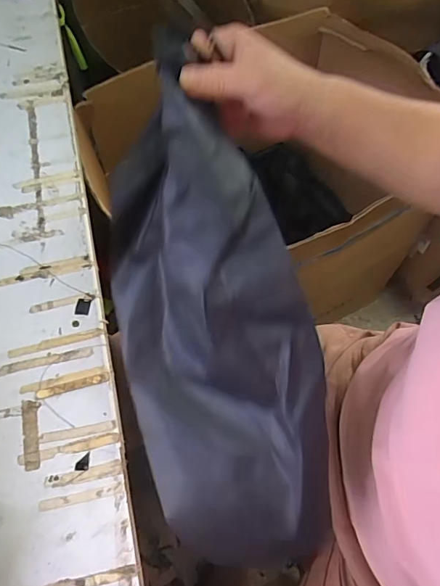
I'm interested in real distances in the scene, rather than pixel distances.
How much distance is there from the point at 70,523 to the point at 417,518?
0.297m

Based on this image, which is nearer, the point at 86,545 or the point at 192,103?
the point at 192,103

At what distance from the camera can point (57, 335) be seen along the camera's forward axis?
0.487 m

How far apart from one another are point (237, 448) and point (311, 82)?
312 millimetres

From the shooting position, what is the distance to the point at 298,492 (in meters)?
0.355

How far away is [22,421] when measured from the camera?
0.447m

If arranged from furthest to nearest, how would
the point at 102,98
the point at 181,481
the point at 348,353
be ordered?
the point at 102,98 > the point at 348,353 > the point at 181,481

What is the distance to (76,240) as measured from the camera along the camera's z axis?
1.769 feet

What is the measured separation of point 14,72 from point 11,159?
0.534 feet

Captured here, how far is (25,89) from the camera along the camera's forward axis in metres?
0.646

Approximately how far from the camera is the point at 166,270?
14.09 inches

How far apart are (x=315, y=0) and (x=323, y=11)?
0.760 ft

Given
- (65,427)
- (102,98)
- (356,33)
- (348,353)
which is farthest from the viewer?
(356,33)

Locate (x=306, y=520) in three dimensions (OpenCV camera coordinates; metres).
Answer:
(0.069, 0.181, 0.353)

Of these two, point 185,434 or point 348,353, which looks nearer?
point 185,434

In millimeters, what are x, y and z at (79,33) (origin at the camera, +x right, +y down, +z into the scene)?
(-327, -603, 1049)

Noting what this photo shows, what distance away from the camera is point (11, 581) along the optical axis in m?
0.383

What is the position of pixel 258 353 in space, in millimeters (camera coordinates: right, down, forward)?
(30, 48, 350)

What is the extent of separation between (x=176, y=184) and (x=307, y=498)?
0.266 meters

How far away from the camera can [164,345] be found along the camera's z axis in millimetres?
382

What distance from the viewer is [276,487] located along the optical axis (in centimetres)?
36.1

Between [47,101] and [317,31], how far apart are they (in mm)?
687

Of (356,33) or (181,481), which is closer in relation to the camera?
(181,481)
